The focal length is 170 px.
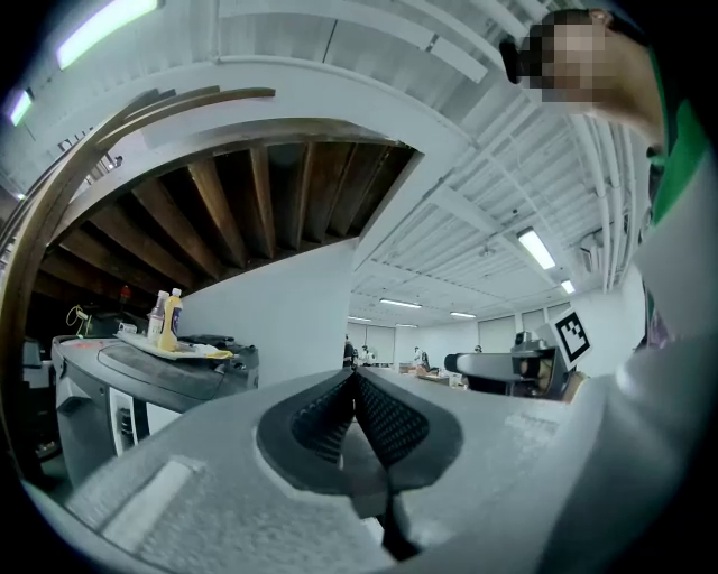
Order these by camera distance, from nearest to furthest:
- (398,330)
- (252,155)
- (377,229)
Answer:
(252,155), (377,229), (398,330)

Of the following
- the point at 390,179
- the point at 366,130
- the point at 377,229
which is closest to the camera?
the point at 366,130

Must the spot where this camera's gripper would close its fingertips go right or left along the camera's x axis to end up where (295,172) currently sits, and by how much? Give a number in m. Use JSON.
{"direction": "left", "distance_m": 0.364}

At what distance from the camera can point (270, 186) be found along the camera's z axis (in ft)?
3.105

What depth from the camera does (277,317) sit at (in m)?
1.519

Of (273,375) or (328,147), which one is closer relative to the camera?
(328,147)

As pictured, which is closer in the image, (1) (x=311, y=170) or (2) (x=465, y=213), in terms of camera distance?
(1) (x=311, y=170)

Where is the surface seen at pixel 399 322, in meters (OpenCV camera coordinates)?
(1.308, 1.152, 5.028)

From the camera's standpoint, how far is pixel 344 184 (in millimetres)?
1257

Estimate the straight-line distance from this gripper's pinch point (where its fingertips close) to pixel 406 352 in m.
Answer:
5.659

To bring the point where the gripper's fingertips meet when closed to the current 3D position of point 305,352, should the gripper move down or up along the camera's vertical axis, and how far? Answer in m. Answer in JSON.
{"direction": "down", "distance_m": 0.610}

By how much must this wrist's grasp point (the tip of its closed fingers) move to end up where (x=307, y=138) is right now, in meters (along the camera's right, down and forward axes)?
(-0.237, -0.739, 0.521)

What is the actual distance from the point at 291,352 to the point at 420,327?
4937 millimetres

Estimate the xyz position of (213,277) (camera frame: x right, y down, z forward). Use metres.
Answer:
(-1.315, -0.067, 1.285)

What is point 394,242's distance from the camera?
2.328 m

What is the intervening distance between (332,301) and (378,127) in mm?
1567

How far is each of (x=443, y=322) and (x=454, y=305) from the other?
924 mm

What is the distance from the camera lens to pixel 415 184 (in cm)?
115.8

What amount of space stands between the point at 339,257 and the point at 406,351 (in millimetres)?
4394

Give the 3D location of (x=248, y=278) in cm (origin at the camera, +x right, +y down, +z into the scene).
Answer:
(-106.0, -6.0, 149.3)

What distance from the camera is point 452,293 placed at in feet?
11.927

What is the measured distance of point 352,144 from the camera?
2.644 ft

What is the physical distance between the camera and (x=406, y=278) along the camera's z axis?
3221mm

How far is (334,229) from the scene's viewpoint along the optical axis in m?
1.840

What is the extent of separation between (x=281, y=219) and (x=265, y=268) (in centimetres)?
58.3

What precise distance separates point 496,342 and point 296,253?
5933mm

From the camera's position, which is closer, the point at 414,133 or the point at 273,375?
the point at 414,133
